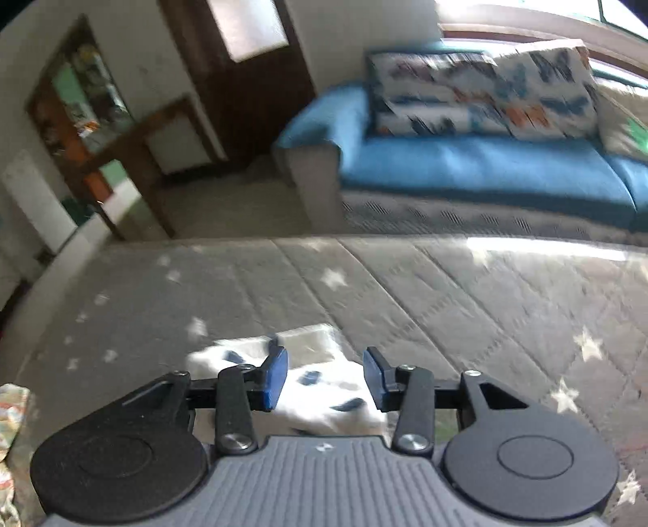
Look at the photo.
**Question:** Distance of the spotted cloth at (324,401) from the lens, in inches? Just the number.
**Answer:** 6.1

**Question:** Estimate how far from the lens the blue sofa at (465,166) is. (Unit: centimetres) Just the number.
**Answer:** 89.4

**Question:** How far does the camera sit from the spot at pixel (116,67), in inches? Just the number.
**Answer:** 63.0

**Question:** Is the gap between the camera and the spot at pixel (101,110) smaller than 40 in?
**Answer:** No

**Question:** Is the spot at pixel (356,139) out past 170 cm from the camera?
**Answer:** No

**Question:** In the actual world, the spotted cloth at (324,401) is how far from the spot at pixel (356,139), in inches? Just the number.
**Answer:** 45.0

